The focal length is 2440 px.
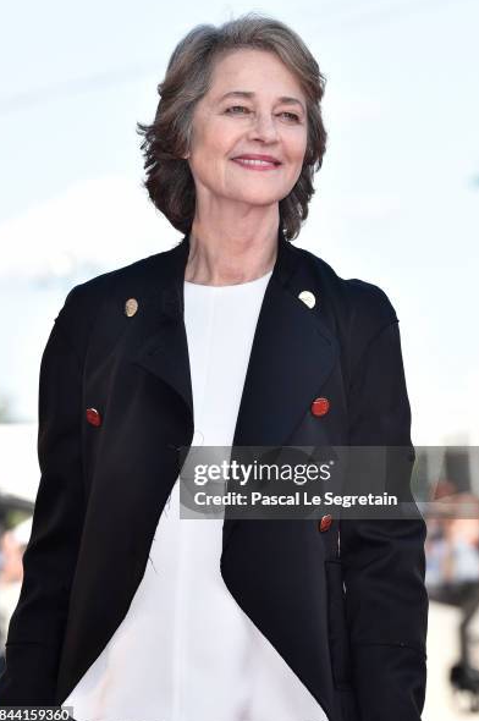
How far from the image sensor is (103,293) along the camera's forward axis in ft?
16.2

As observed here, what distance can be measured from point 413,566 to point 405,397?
0.33 metres

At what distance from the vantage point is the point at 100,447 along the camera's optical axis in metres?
4.57

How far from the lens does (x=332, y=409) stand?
454 cm

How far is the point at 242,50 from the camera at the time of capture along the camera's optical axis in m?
4.71

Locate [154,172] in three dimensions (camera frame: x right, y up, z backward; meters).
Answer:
(-0.18, 0.41, -5.26)

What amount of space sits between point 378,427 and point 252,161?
0.56 m

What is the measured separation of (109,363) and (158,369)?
0.18 metres

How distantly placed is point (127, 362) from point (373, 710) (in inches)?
32.3

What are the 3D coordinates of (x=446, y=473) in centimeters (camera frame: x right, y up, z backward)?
(163, -89, -1913)

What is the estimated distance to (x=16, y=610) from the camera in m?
4.76

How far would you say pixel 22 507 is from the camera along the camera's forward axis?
17.7 meters

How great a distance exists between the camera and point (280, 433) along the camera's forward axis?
4446mm

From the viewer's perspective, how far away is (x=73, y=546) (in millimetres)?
4749

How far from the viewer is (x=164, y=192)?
5262 mm

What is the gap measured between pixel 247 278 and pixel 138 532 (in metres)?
0.65

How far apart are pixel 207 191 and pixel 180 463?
649mm

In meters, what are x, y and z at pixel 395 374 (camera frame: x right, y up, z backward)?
(0.30, -0.03, -4.63)
